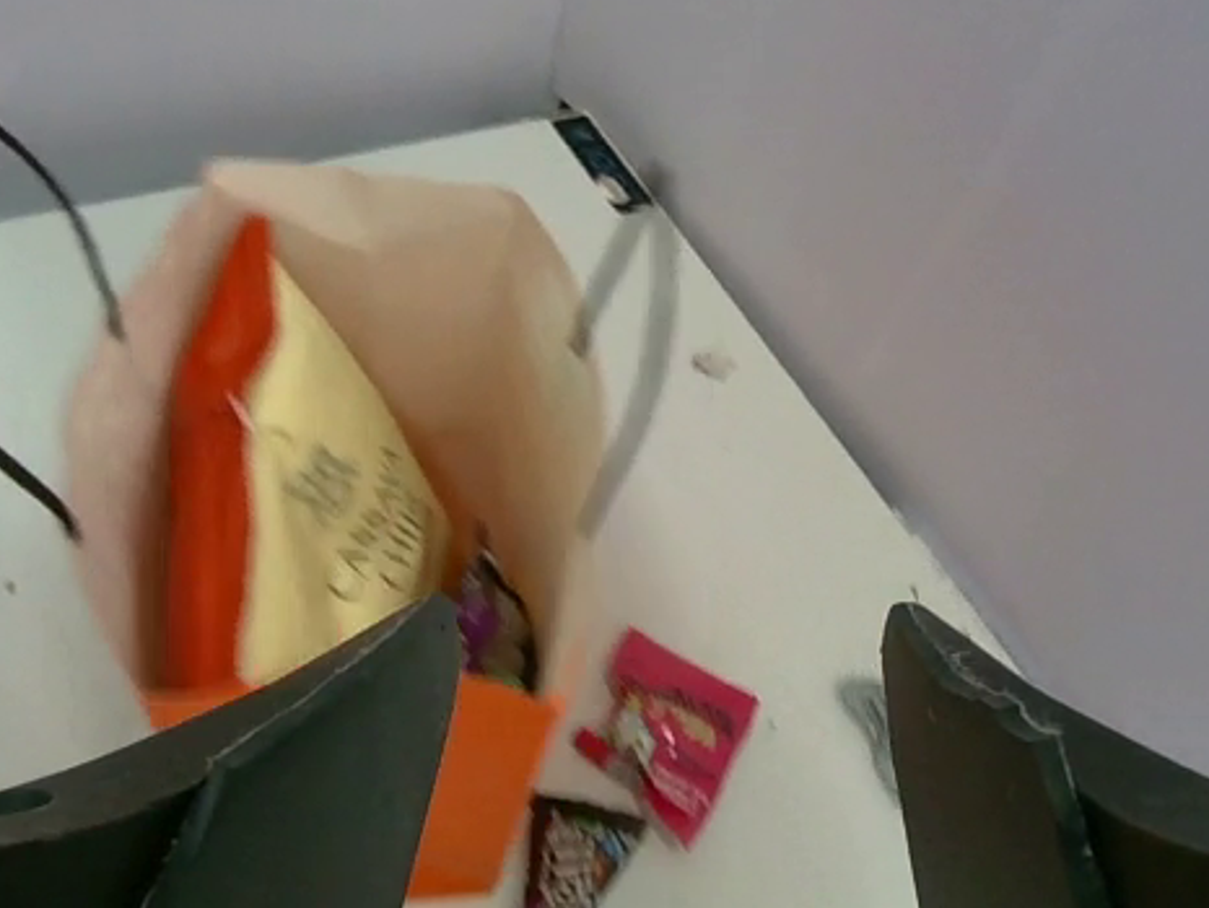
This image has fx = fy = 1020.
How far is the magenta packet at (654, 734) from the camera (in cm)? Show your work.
Actual size ≈ 7.5 cm
Edge pixels: (610, 708), (727, 776)
Size in the image = √((727 − 610)² + (776 − 708)²) = 135 px
Distance = focal length × actual size ÷ size in the image = 1020 × 7.5 ÷ 135 = 56.7 cm
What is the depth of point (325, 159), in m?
0.77
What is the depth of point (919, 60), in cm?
56.4
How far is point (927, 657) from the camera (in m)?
0.13
